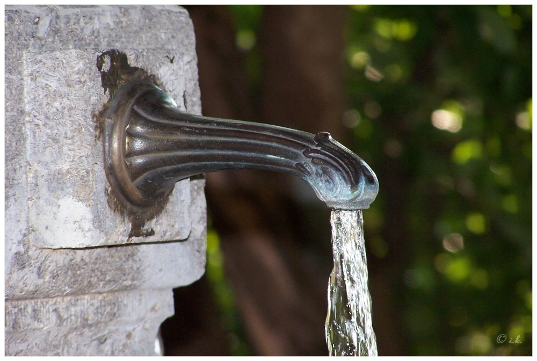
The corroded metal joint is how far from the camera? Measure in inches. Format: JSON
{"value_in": 31.4}

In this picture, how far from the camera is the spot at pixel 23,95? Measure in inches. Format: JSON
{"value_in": 31.2}

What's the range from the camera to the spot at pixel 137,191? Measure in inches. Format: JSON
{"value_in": 32.3}

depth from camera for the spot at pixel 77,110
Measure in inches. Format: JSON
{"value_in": 31.4}

